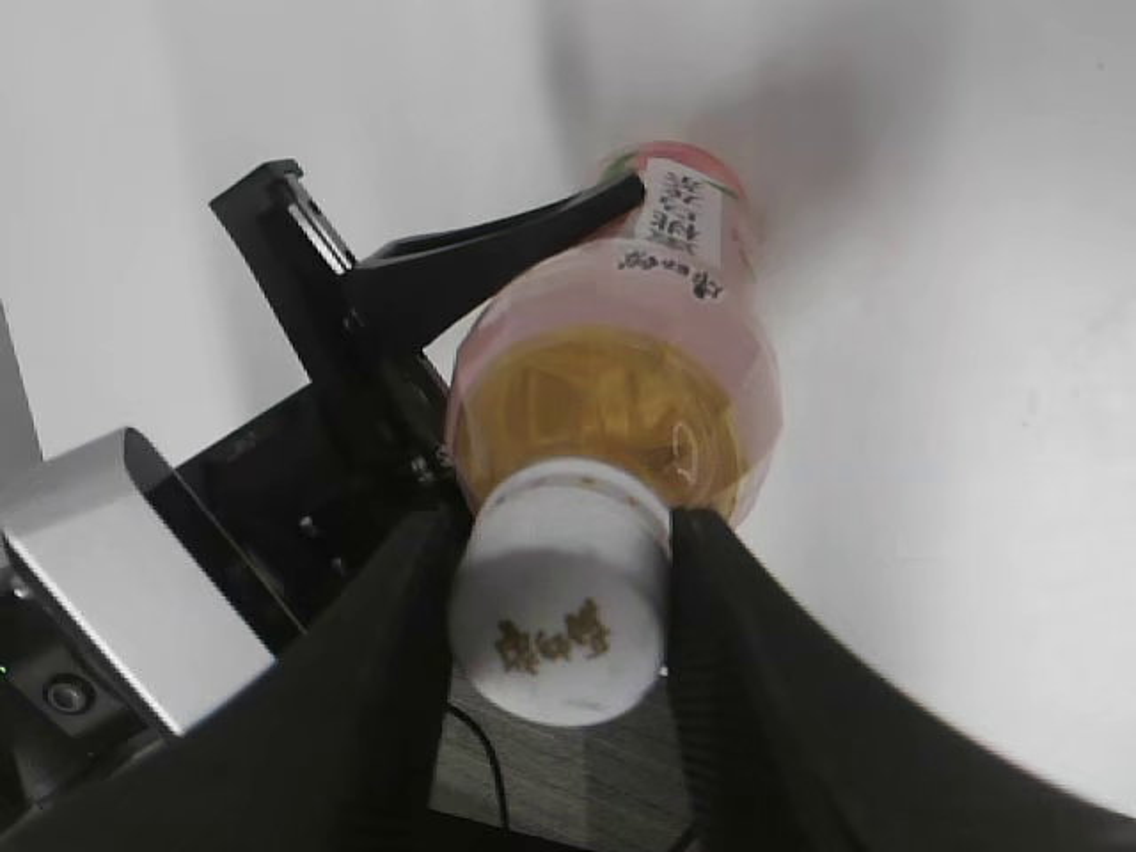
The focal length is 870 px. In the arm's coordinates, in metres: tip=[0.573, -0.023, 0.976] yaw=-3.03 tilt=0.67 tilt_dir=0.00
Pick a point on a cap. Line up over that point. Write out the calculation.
Cap: pixel (560, 606)
Spot straight below the gripper: (563, 576)
Error right in the picture ≈ 0.005 m
Error up in the picture ≈ 0.003 m
Picture right, in the arm's axes = (cos(yaw), sin(yaw)) = (cos(-3.03), sin(-3.03)) = (-0.994, -0.111)
Picture up, in the arm's axes = (-sin(yaw), cos(yaw)) = (0.111, -0.994)
Move = error right × picture right + error up × picture up = 0.005 × (-0.994, -0.111) + 0.003 × (0.111, -0.994) = (-0.005, -0.004) m
New position = tip + move = (0.573, -0.023) + (-0.005, -0.004) = (0.568, -0.027) m
Distance to move = √((-0.005)² + (-0.004)²) = 0.006 m
Lined up before moving (within 0.02 m)? 0.006 < 0.02, so yes
